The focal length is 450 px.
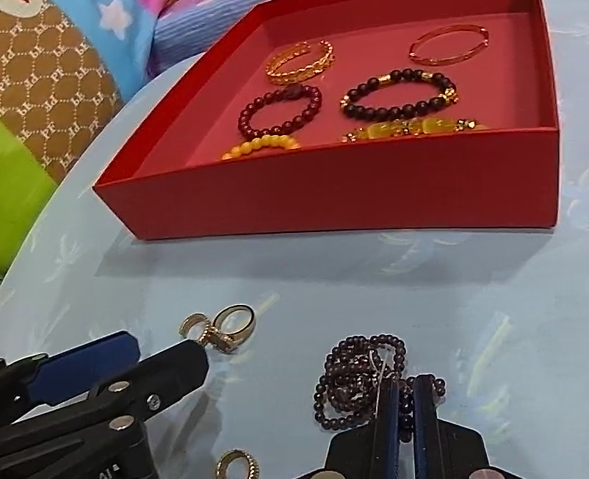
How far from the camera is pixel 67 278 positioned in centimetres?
30.3

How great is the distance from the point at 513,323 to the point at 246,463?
0.373 feet

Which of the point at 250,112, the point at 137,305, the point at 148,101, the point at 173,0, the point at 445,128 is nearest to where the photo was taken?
the point at 445,128

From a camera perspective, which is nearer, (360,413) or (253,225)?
(360,413)

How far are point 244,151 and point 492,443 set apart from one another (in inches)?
8.96

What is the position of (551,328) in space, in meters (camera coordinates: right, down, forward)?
(0.090, 0.031, 0.140)

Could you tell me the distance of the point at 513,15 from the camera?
0.982ft

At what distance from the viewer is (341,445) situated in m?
0.091

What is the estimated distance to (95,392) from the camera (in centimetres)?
12.7

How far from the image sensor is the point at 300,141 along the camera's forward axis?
280 mm

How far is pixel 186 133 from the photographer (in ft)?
1.049

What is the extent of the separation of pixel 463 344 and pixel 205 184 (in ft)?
0.445

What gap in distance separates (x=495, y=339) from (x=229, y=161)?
0.130 meters

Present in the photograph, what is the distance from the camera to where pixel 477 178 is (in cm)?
15.8

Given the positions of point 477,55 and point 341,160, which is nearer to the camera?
point 341,160

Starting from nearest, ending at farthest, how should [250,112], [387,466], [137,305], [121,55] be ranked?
1. [387,466]
2. [137,305]
3. [250,112]
4. [121,55]

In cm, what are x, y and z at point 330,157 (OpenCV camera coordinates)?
(1.3, -3.2, 17.4)

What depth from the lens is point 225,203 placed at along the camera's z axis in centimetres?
22.0

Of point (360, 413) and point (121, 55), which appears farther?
point (121, 55)

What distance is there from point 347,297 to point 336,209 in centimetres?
3.9

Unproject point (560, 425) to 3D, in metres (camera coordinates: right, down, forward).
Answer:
(0.082, 0.059, 0.117)

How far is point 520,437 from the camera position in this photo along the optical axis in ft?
0.399

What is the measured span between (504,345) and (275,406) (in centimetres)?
8.9
